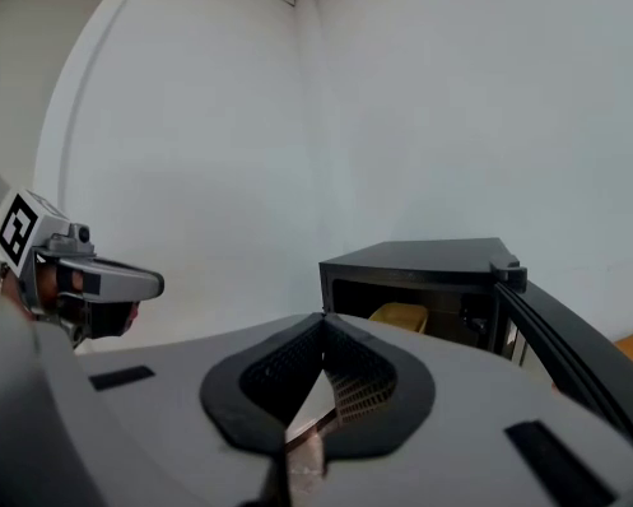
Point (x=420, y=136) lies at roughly 517 millimetres from the camera.
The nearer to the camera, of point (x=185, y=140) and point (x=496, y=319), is point (x=496, y=319).
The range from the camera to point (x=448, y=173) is 489 millimetres.
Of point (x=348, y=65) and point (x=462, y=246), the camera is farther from point (x=348, y=65).
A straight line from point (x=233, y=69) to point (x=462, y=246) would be 1056 millimetres long.
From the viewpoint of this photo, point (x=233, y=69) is 557 millimetres away.
